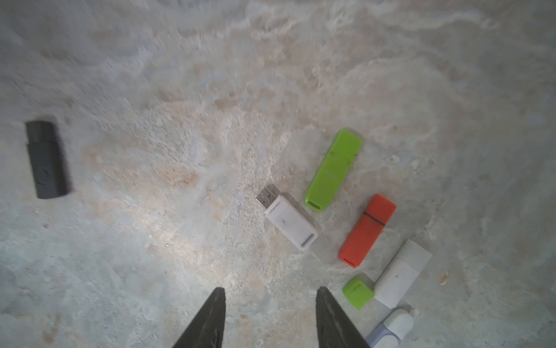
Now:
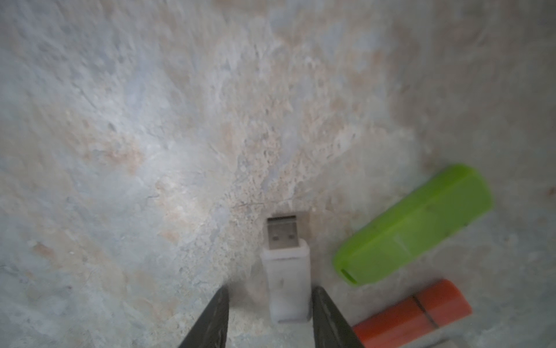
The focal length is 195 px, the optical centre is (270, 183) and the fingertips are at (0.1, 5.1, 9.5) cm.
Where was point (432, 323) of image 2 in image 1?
[379, 223]
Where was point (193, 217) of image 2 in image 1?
[226, 201]
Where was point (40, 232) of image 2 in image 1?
[151, 236]
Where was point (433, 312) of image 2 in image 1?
[374, 214]
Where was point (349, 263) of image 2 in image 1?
[310, 195]
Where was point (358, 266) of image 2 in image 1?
[315, 196]
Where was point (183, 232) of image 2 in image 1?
[222, 212]
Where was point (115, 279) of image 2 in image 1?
[190, 257]
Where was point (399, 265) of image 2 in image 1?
[336, 188]
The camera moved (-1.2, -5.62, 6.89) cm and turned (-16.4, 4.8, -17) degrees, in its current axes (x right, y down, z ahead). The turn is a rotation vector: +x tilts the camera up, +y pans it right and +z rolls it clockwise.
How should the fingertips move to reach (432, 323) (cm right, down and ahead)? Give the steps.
Same point in image 1: (379, 223)
Lens distortion: small
Corrected for the turn = (379, 223) rotated by (16.4, -4.8, 17) degrees = (348, 192)
Parallax in y = 192 − 323 = -131 px
Pixels from centre = 192 − 183 = 9 px
Depth = (focal length × move down − pixels from centre × move ahead) / parallax = (195 × (-5.62) − 9 × 6.89) / (-131) = (-1095.9 − 62.01) / (-131) = -1157.91 / (-131) = 8.8 cm
Right of the camera ≈ 7.4 cm
Down from the camera ≈ 5.9 cm
Offset = (right, down, depth) − fingertips = (7.4, 5.9, 8.8) − (0.1, 5.1, 9.5) = (7.3, 0.8, -0.7) cm
Is that point where the fingertips would close? no
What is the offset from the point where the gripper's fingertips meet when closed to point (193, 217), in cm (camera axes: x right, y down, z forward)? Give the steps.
Same point in image 1: (226, 201)
Lens distortion: small
Corrected for the turn = (226, 201) rotated by (16.4, -4.8, 17) degrees = (212, 128)
Parallax in y = 128 − 217 = -89 px
Pixels from centre = 128 − 183 = -55 px
Depth = (focal length × move down − pixels from centre × move ahead) / parallax = (195 × (-5.62) − (-55) × 6.89) / (-89) = (-1095.9 − (-378.95)) / (-89) = -716.95 / (-89) = 8.1 cm
Right of the camera = (x − centre x) × depth / focal length = (193 − 270) × 8.1 / 195 = -3.2 cm
Down from the camera = (y − centre y) × depth / focal length = (217 − 183) × 8.1 / 195 = 1.4 cm
Offset = (right, down, depth) − fingertips = (-3.2, 1.4, 8.1) − (0.1, 5.1, 9.5) = (-3.3, -3.7, -1.4) cm
Is that point where the fingertips would close? no
